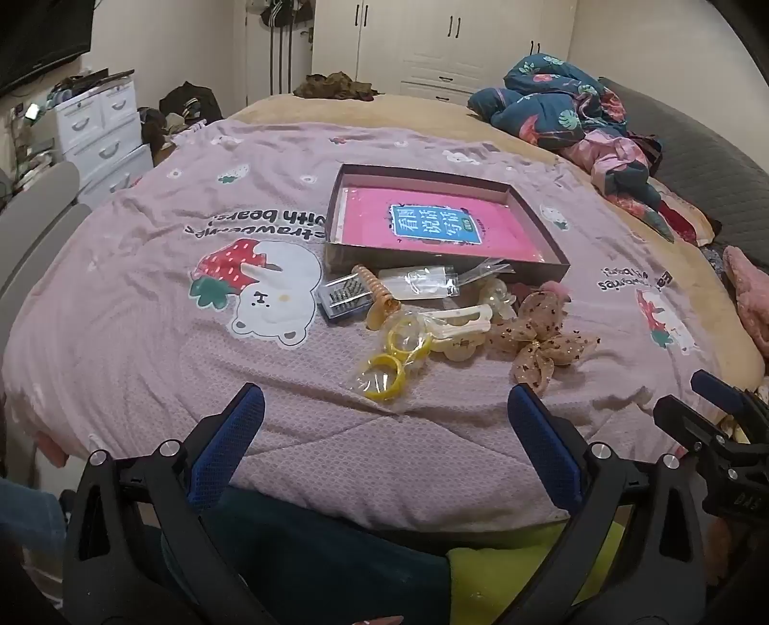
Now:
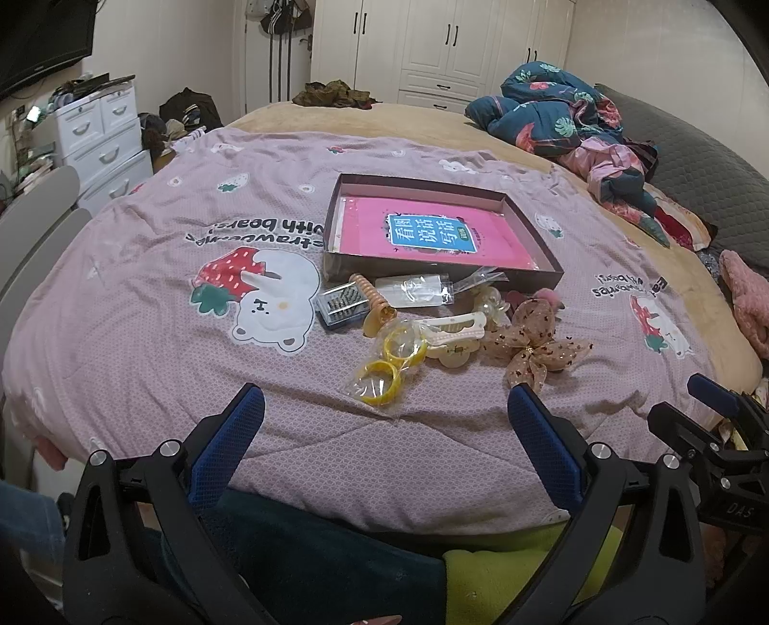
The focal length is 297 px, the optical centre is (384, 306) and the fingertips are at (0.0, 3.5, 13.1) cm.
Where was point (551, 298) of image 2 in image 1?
[557, 291]
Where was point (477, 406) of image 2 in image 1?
[483, 402]
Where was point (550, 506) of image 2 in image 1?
[552, 506]
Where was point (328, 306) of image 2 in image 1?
[330, 298]
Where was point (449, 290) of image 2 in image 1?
[454, 281]
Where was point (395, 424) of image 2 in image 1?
[400, 420]
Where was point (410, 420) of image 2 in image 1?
[414, 416]
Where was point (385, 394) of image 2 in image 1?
[389, 389]
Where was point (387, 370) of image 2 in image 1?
[390, 364]
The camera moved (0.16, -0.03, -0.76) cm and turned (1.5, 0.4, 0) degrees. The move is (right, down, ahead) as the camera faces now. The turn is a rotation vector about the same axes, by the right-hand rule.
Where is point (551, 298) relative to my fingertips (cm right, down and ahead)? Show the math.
Match in image 1: (557, 291)
Lens distortion: too large to triangulate
Depth ≈ 30.5 cm
Right of the camera ≈ 19.3 cm
Down from the camera ≈ -0.9 cm
From the fingertips = (right, down, depth) − fingertips = (19.3, -0.9, 30.5) − (0.0, 3.5, 13.1) = (19.3, -4.4, 17.4) cm
Is that point where the fingertips would close? no
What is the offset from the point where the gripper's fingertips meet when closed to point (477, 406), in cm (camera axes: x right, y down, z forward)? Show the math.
Match in image 1: (483, 402)
Lens distortion: small
Corrected for the turn = (483, 402) rotated by (-1.5, -0.4, 0) degrees = (482, 410)
Parallax in x = 482 − 477 = 5 px, too small to triangulate
Depth ≈ 22.4 cm
Right of the camera ≈ 7.6 cm
Down from the camera ≈ 8.2 cm
From the fingertips = (right, down, depth) − fingertips = (7.6, 8.2, 22.4) − (0.0, 3.5, 13.1) = (7.6, 4.7, 9.3) cm
Is that point where the fingertips would close? no
